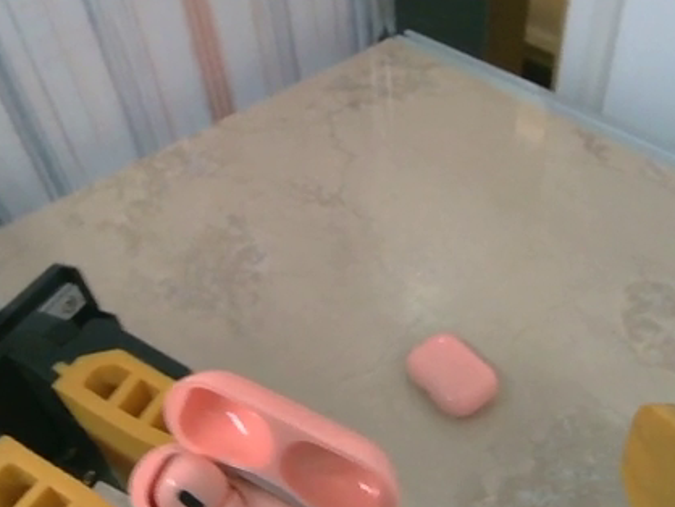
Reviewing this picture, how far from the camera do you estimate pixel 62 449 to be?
0.699 feet

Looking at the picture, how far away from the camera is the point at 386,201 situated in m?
0.603

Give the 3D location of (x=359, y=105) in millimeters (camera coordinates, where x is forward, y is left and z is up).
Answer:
(723, -25, 170)

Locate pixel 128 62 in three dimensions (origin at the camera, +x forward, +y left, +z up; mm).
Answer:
(691, 236, 216)

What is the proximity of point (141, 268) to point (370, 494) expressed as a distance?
46.3 centimetres

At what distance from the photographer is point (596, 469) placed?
41.2 centimetres

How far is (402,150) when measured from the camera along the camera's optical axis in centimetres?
65.6

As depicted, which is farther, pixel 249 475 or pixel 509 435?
pixel 509 435

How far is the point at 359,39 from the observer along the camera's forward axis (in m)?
0.877

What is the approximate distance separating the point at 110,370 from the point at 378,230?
40.9 centimetres

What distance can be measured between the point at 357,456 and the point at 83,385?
8.5cm

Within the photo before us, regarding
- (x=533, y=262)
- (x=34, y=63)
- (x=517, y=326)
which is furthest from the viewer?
(x=34, y=63)

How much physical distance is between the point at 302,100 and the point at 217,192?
0.588 feet

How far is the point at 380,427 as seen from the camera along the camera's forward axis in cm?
44.3

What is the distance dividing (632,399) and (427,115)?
1.211 feet

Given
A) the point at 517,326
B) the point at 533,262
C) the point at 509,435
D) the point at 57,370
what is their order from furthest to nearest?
the point at 533,262
the point at 517,326
the point at 509,435
the point at 57,370

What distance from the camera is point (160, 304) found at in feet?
1.768

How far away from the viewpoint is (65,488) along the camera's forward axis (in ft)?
0.524

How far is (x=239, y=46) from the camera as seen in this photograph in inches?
30.26

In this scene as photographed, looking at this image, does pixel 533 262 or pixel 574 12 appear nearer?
pixel 533 262

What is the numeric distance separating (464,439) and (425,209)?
0.228 m

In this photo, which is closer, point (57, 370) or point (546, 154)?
point (57, 370)

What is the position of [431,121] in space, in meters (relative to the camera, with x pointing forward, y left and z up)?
(0.686, -0.102, 0.143)
